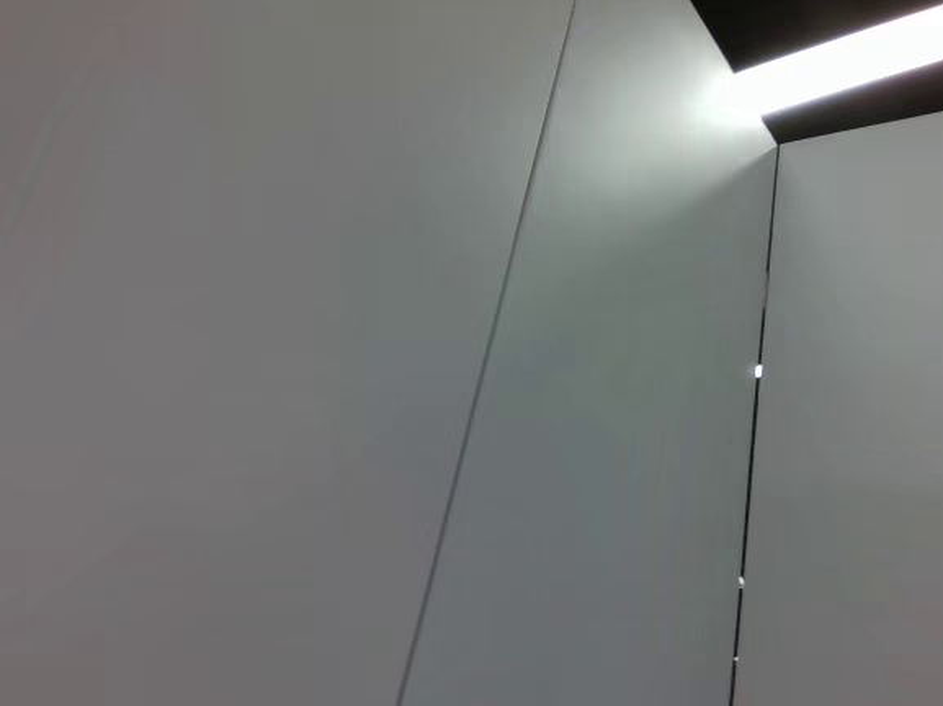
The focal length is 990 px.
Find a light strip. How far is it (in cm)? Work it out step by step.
Location: (883, 46)
Endpoints: (886, 23), (903, 73)
Apparent size = sqrt((903 - 886)^2 + (73 - 23)^2) = 53 px
Actual size: about 14.9 cm
Distance from the camera = focal length * actual size / apparent size = 990 * 14.9 / 53 = 278.3 cm
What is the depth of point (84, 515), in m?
0.387
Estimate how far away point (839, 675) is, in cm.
79.8
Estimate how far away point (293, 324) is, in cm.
48.8
